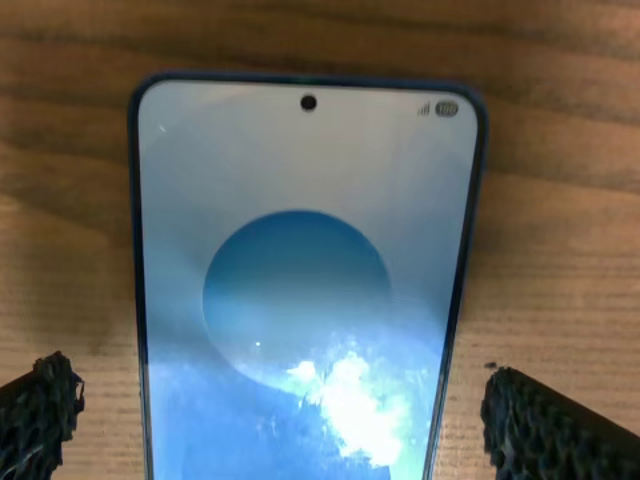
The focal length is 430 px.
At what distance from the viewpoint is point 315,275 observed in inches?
3.95

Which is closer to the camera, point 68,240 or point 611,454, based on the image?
point 611,454

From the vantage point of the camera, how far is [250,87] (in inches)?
3.47

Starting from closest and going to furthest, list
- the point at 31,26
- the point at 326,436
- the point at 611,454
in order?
1. the point at 611,454
2. the point at 31,26
3. the point at 326,436

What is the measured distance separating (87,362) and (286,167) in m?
0.074

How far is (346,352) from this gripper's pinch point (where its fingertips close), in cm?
2.1

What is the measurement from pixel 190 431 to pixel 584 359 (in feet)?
0.347

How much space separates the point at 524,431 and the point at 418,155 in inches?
2.32

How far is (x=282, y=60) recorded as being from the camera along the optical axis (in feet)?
0.311

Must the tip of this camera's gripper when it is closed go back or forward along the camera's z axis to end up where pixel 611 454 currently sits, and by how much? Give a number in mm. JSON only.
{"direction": "back", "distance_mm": 28}

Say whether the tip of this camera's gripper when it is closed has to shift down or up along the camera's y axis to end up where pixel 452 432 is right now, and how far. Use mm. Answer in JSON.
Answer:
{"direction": "down", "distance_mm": 20}

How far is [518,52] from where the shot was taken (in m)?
0.099

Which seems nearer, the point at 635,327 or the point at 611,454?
the point at 611,454

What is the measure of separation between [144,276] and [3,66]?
0.056 metres

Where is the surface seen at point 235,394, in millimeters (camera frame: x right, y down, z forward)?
(-21, 38, 107)

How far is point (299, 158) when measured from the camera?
0.093 meters

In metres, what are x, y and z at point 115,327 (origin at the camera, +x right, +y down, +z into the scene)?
(-0.053, 0.023, 0.108)

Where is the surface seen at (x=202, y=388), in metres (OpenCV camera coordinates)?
(-0.030, 0.037, 0.105)

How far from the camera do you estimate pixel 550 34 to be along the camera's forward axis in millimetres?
99

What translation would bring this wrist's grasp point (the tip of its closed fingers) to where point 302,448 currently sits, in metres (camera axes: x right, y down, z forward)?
(0.005, 0.021, 0.018)

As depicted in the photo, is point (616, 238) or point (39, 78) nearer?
point (39, 78)

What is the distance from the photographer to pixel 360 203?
3.81 inches

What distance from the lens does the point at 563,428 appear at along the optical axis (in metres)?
0.077

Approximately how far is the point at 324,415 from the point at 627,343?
0.270 ft

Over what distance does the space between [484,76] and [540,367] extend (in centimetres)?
7.7

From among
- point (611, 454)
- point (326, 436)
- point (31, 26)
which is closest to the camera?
point (611, 454)

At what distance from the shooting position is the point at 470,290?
113 millimetres
